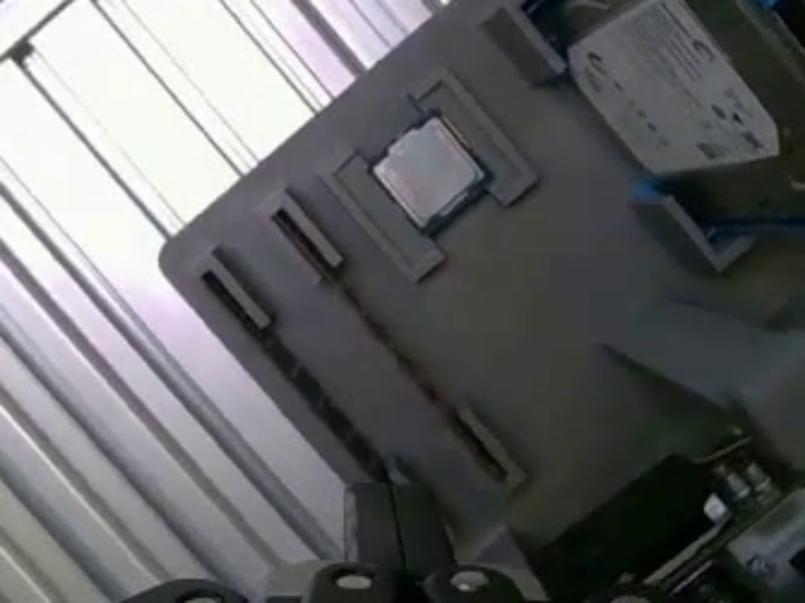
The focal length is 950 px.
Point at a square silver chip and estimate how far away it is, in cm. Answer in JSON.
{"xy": [428, 169], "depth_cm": 36.1}
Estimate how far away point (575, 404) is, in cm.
38.0
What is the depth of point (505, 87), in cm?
37.0
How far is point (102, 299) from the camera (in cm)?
38.4
